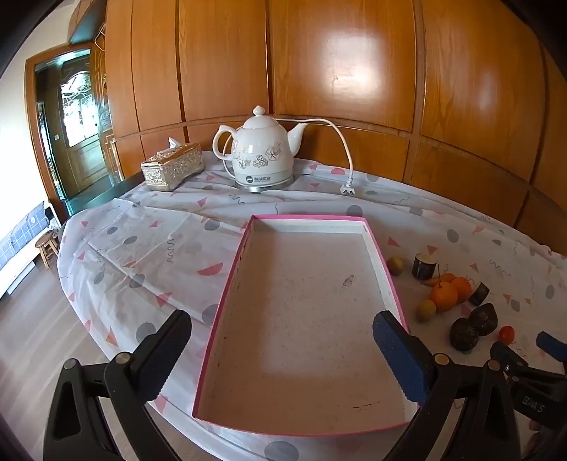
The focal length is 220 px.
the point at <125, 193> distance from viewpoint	602 millimetres
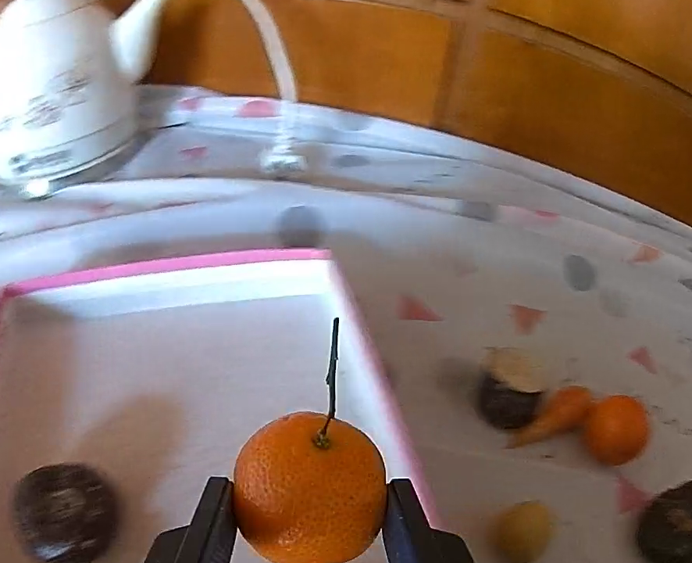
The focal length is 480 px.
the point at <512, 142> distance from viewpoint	457 millimetres
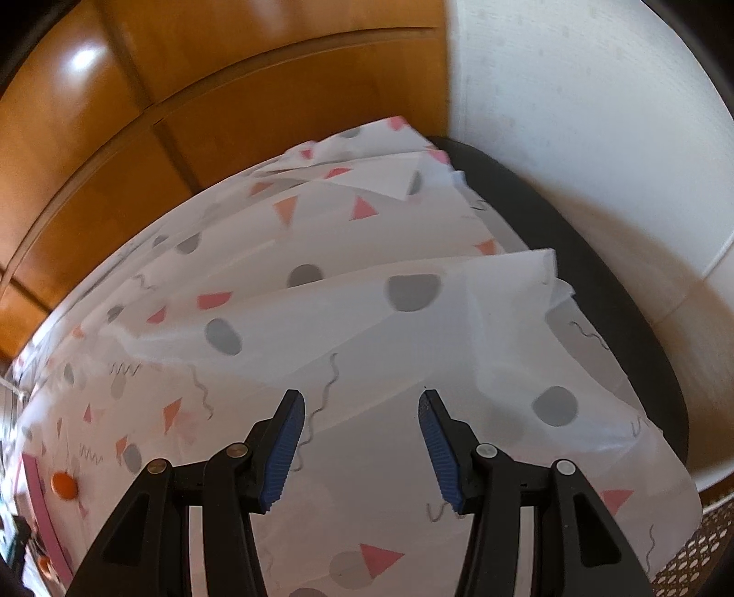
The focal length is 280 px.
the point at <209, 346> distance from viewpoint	193 millimetres
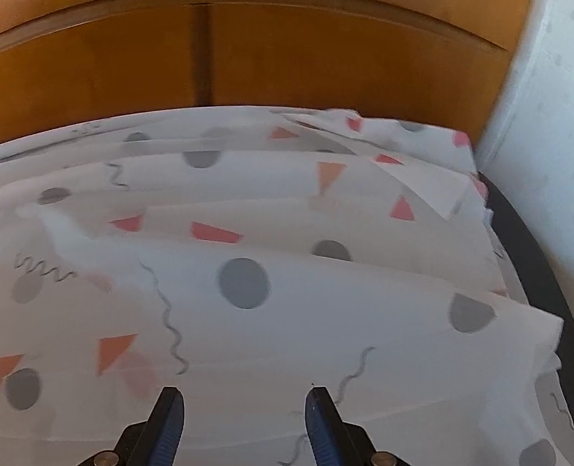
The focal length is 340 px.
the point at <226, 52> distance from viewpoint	316 millimetres
